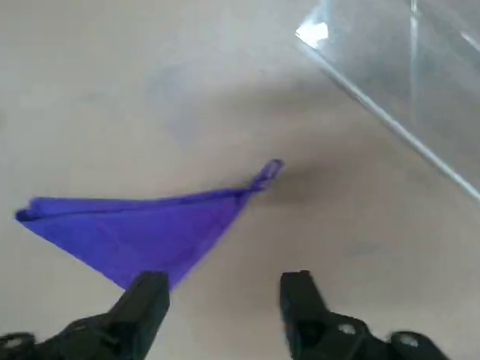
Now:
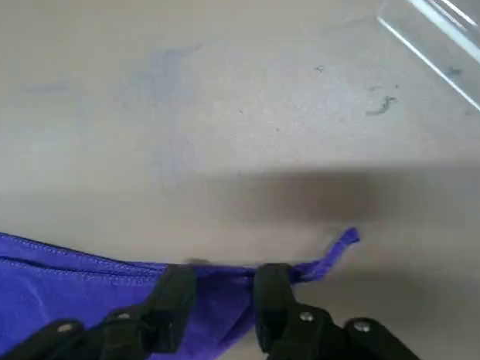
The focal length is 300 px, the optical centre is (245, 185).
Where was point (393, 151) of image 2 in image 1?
[306, 113]
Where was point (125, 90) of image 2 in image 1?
[144, 93]
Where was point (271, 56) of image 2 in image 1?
[232, 65]
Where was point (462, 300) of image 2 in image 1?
[346, 184]
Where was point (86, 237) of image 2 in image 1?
[137, 186]
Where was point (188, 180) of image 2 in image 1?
[195, 143]
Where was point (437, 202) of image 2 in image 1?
[330, 137]
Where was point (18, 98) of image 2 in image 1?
[68, 105]
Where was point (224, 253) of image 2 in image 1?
[223, 180]
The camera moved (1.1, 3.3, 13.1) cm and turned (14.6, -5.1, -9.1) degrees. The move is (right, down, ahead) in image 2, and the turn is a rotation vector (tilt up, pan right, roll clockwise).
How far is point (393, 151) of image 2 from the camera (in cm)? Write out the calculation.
Same point in image 1: (306, 113)
Lens distortion: small
Corrected for the turn = (306, 113) rotated by (-14.6, 5.1, 9.1) degrees = (337, 202)
Disparity in x = 337 - 393 = -56 px
Pixels from centre = 337 - 245 = 92 px
Depth = (focal length * move right - pixels from centre * move ahead) / disparity = (300 * 1.1 - 92 * 13.1) / (-56) = (330 - 1205.2) / (-56) = -875.2 / (-56) = 15.6 cm
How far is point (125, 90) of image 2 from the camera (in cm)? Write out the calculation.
Same point in image 1: (144, 93)
Lens distortion: small
Corrected for the turn = (144, 93) rotated by (-14.6, 5.1, 9.1) degrees = (186, 162)
Disparity in y = 162 - 90 = 72 px
Pixels from centre = 162 - 185 = -23 px
Depth = (focal length * move down - pixels from centre * move ahead) / disparity = (300 * 3.3 - (-23) * 13.1) / 72 = (990 - (-301.3)) / 72 = 1291.3 / 72 = 17.9 cm
